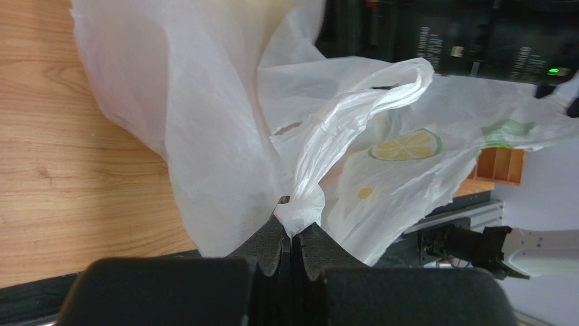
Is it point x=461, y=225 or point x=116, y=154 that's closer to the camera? point x=116, y=154
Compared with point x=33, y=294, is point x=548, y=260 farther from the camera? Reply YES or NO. YES
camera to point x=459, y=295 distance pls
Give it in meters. around 0.031 m
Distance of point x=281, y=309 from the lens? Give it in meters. around 0.058 m
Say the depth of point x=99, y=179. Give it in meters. around 0.257 m
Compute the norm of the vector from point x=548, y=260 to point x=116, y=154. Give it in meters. around 0.563 m
